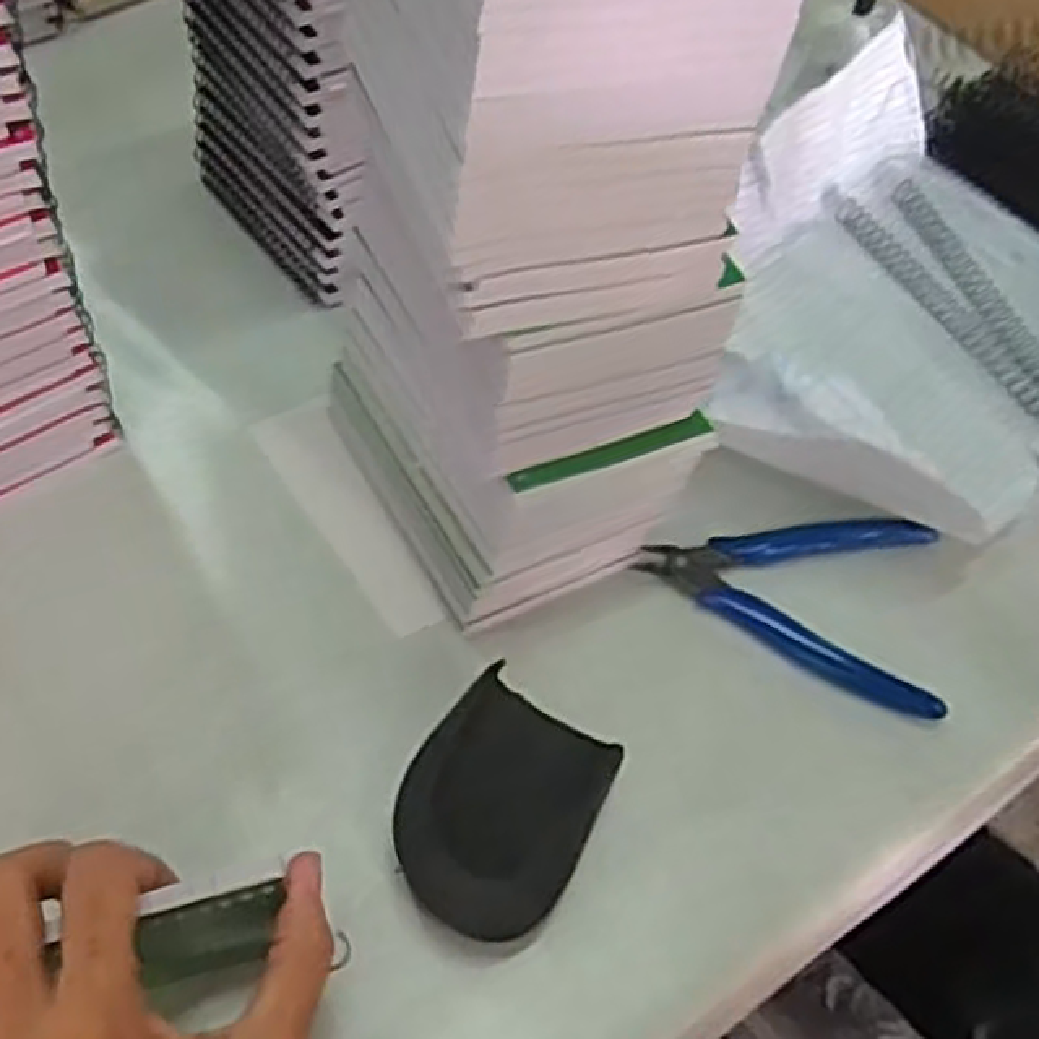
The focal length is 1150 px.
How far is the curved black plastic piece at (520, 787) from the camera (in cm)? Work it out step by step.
Endpoints: (568, 724), (432, 920)
Physical span ≈ 8.6 cm
Span in the image = sqrt((568 - 432)^2 + (920 - 724)^2) = 239 px
Distance = focal length * physical span / span in the image = 1150 * 8.6 / 239 = 41.4 cm
